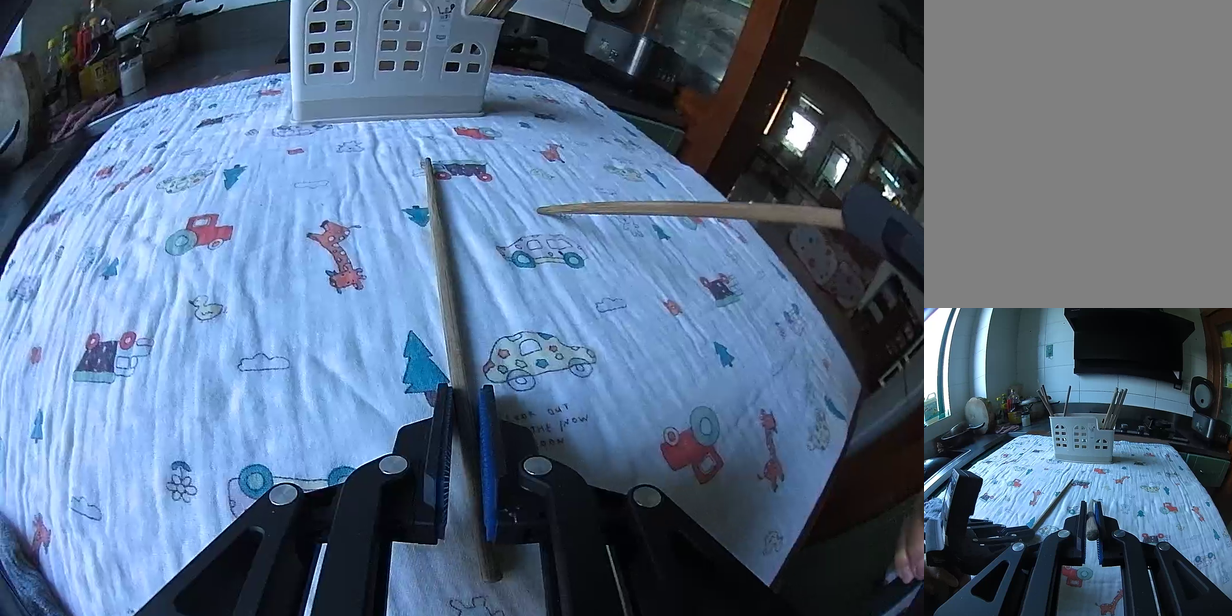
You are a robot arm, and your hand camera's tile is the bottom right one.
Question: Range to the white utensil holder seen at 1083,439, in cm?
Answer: I'd estimate 42.5 cm.

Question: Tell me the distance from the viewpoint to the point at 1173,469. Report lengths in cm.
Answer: I'd estimate 39.9 cm.

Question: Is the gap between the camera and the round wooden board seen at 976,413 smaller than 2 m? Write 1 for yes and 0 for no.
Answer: 1

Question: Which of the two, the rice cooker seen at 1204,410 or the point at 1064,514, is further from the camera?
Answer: the rice cooker seen at 1204,410

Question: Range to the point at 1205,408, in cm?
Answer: Estimated at 78.4 cm.

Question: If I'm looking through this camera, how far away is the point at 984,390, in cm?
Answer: 89.8 cm, roughly.

